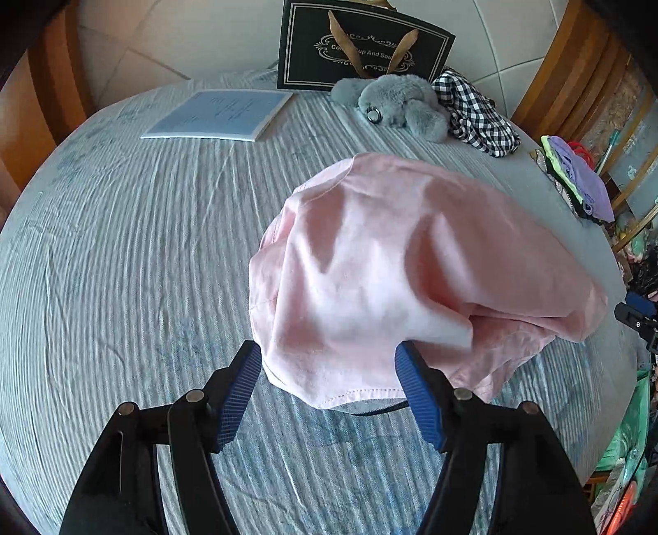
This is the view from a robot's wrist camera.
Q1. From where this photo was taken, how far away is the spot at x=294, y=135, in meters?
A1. Around 0.275 m.

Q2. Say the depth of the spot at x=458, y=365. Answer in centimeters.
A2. Around 11.8 cm.

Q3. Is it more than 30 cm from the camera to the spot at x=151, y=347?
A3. No.

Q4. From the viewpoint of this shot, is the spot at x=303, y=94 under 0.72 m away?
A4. Yes.

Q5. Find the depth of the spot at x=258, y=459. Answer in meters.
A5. Around 0.130 m.

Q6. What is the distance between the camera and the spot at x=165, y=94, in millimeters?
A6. Around 324 mm.

